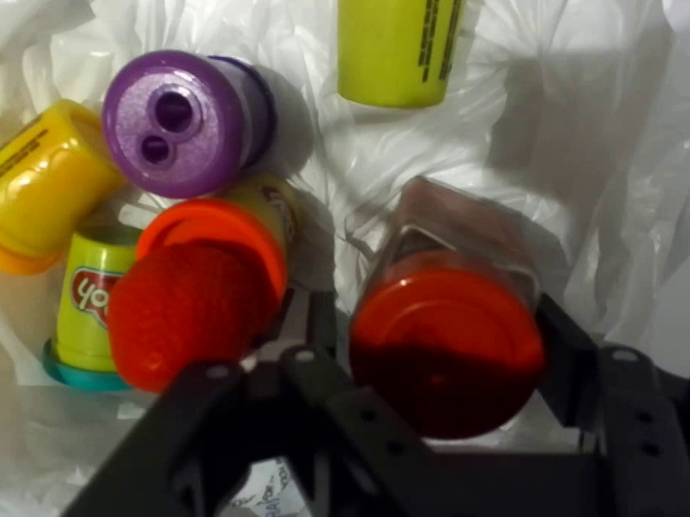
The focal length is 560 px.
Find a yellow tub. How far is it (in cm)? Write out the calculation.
Pixel: (36, 180)
Endpoints: (3, 144), (66, 244)
Span in the image = sqrt((66 - 3)^2 + (244 - 144)^2) = 118 px
Physical span: about 4.1 cm
Depth = focal length * physical span / span in the image = 560 * 4.1 / 118 = 19.5 cm
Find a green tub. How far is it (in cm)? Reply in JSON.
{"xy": [86, 305], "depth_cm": 20.7}
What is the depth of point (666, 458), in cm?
8.5
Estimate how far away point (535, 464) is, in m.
0.093
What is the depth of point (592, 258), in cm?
16.1
